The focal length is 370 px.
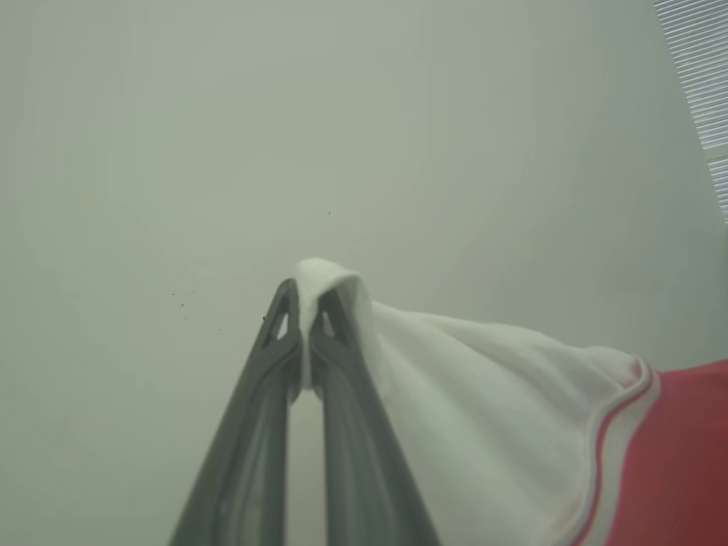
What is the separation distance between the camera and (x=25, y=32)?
1.334 feet

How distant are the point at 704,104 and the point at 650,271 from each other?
476 mm

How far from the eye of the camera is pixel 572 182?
68.1 cm

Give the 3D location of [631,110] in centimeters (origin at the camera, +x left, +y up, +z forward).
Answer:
(-51.7, 31.6, 74.1)

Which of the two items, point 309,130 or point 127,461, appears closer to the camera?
point 127,461

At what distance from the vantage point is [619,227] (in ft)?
2.321

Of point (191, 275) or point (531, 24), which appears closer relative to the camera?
point (191, 275)

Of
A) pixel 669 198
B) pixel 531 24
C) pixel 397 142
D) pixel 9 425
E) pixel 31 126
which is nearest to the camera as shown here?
pixel 9 425

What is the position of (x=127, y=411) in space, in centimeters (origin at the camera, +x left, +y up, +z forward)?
(24.2, -14.3, 35.5)

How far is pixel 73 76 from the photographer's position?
421 millimetres

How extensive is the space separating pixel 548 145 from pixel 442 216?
24.8 cm

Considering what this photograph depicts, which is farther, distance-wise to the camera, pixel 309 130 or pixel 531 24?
pixel 531 24

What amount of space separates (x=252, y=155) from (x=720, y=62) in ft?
3.477

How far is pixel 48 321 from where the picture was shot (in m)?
0.341

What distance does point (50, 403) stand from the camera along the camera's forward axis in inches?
12.96

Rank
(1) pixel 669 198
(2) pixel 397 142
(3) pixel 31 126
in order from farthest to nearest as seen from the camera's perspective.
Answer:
(1) pixel 669 198 → (2) pixel 397 142 → (3) pixel 31 126

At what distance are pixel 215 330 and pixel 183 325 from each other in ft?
0.119

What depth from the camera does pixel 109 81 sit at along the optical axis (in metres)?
0.436

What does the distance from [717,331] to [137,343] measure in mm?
944

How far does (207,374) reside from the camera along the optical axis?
1.289ft

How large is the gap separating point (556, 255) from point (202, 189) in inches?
22.16

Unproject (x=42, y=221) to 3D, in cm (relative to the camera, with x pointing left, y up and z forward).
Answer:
(34.7, 5.6, 35.6)

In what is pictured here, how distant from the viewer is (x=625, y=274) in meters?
0.665
